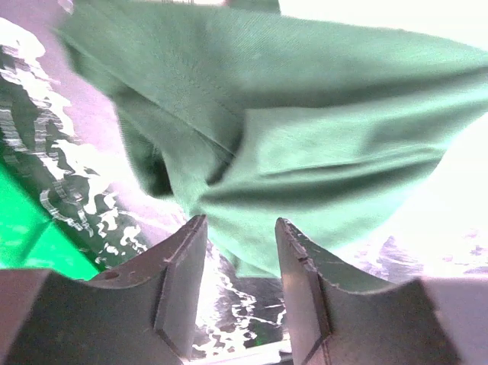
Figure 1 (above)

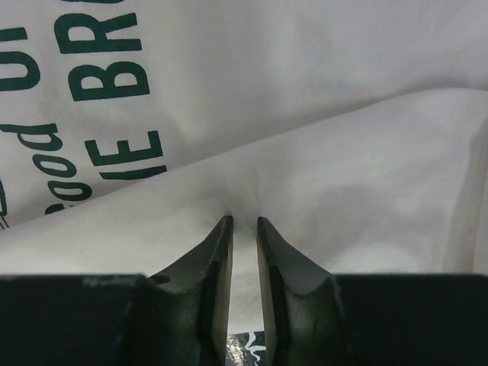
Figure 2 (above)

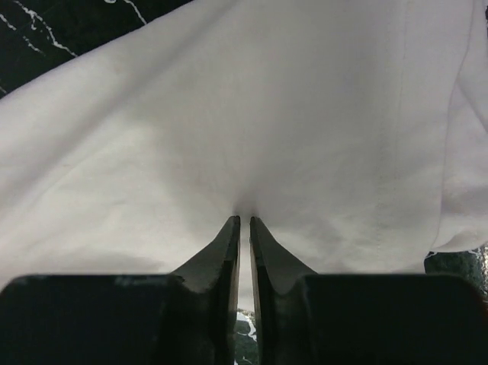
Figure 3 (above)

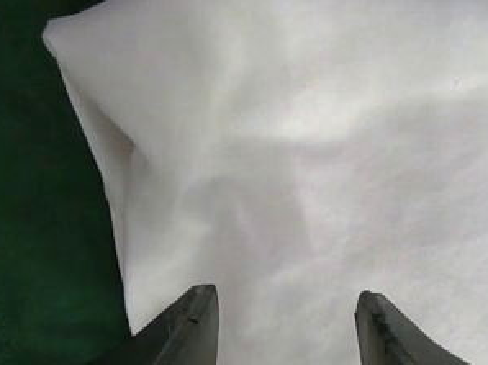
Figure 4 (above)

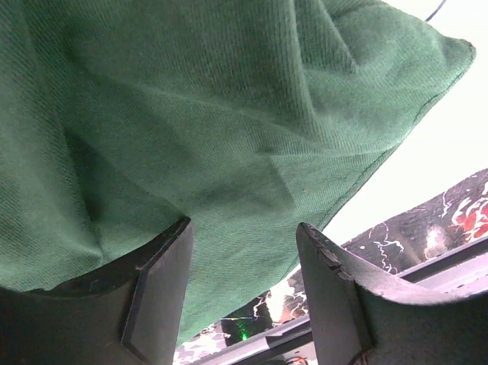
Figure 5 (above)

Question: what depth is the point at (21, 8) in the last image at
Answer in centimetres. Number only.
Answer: 7.2

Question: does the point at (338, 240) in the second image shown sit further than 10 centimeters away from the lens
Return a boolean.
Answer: true

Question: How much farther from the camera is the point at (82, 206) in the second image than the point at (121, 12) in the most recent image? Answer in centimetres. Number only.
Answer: 6.9

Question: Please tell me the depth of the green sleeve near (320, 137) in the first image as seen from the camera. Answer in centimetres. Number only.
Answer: 16.8

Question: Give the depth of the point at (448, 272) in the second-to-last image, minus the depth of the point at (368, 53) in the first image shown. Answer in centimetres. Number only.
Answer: 4.9

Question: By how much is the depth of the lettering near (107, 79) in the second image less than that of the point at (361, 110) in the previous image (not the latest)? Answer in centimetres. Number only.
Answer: 5.4

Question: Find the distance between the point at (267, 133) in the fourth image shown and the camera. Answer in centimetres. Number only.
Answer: 17.0

